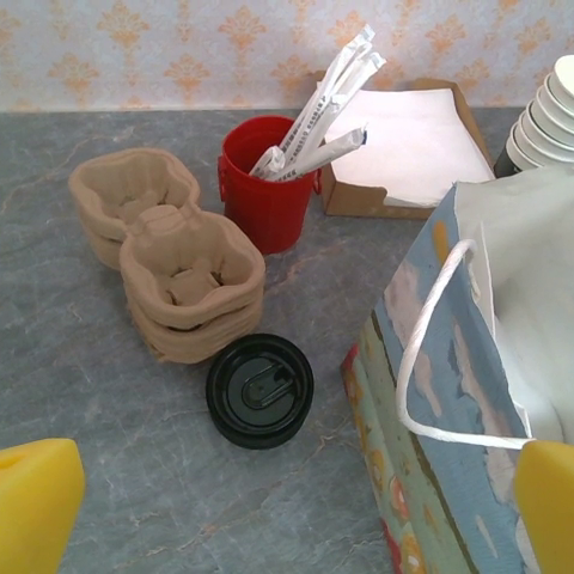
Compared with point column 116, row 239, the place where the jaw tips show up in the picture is lower.
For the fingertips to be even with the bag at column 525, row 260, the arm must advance 26 centimeters.
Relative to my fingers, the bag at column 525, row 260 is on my right.
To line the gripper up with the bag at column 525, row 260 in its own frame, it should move 17 centimeters right and 6 centimeters down.
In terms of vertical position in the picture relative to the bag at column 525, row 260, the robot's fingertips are further down.
